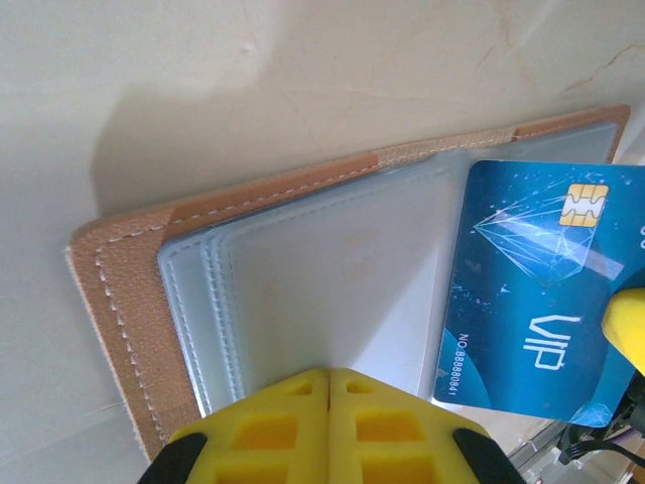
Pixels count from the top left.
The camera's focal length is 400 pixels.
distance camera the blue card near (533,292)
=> The distance between the lens and the blue card near (533,292) is 4.0 in.
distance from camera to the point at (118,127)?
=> The point at (118,127) sits 2.3 in from the camera.
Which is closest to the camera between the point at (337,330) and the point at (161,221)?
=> Between the point at (337,330) and the point at (161,221), the one closer to the camera is the point at (161,221).
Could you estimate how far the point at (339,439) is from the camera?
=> The point at (339,439) sits 2.4 in from the camera.
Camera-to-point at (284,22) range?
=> The distance from the camera to the point at (284,22) is 2.5 in.
